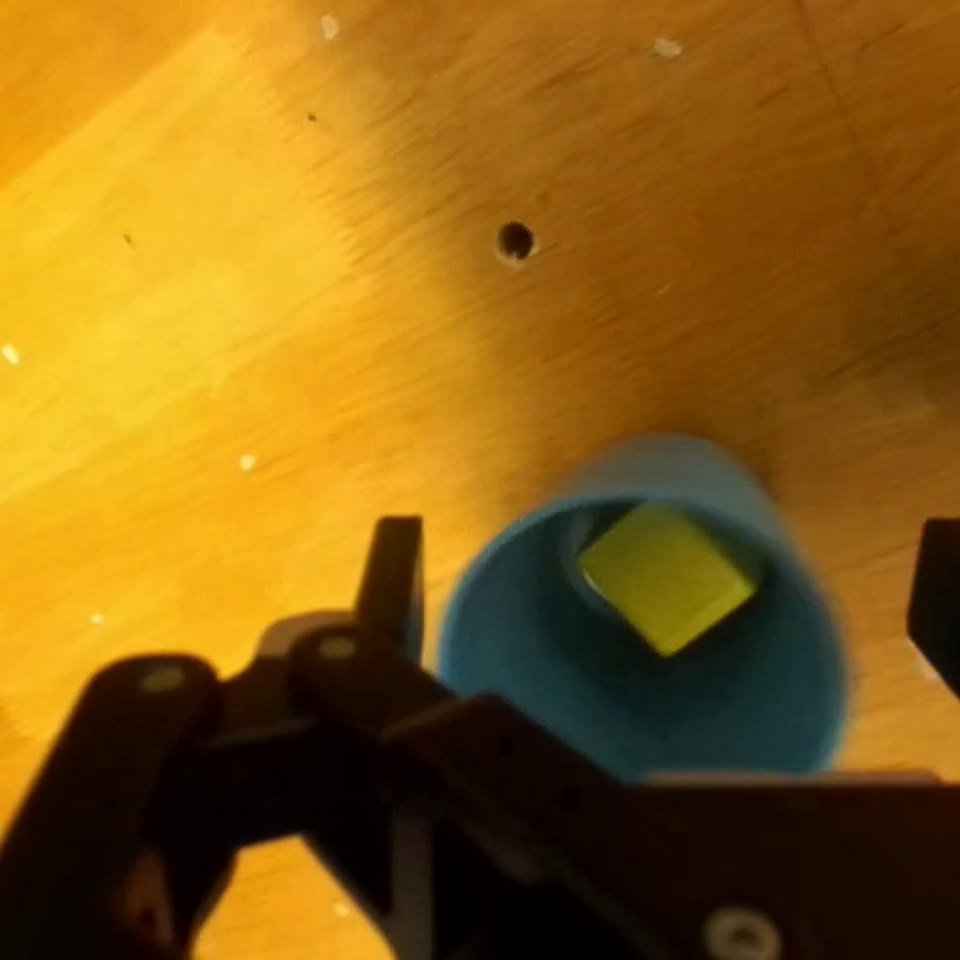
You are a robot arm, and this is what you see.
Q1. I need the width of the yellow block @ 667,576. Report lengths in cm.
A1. roughly 3.6 centimetres

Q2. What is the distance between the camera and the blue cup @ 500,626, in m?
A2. Around 0.249 metres.

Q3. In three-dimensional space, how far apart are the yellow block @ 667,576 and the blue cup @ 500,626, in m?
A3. 0.044 metres or so.

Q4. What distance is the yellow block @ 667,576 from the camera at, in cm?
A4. About 24.6 centimetres.

